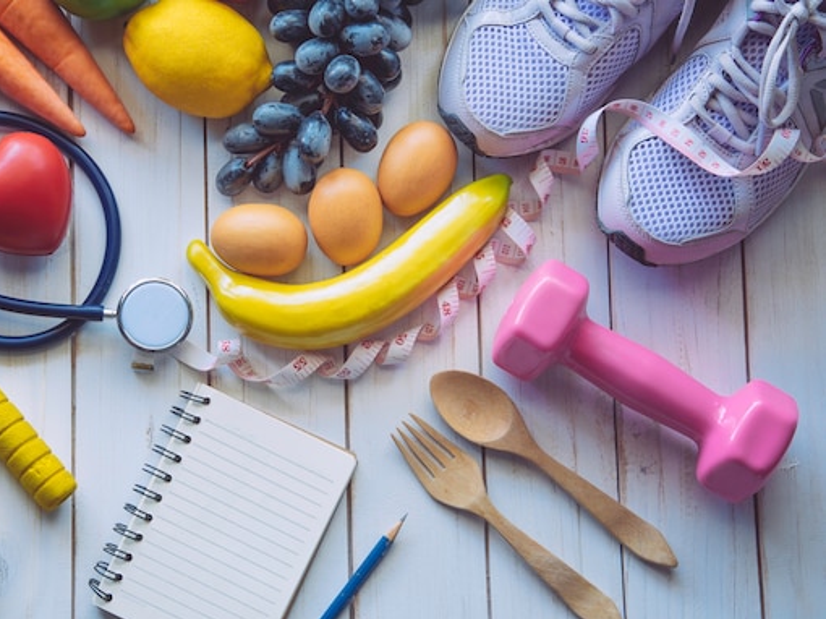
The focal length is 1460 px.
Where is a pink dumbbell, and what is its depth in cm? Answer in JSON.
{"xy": [645, 381], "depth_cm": 83.6}
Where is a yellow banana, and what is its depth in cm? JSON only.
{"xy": [365, 281], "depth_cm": 85.0}
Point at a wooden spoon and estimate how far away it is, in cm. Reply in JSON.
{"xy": [512, 436], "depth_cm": 86.4}
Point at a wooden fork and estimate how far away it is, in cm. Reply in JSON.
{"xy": [473, 498], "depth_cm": 86.3}
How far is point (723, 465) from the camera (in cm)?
83.3
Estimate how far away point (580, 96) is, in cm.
85.8
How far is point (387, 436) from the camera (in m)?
0.877
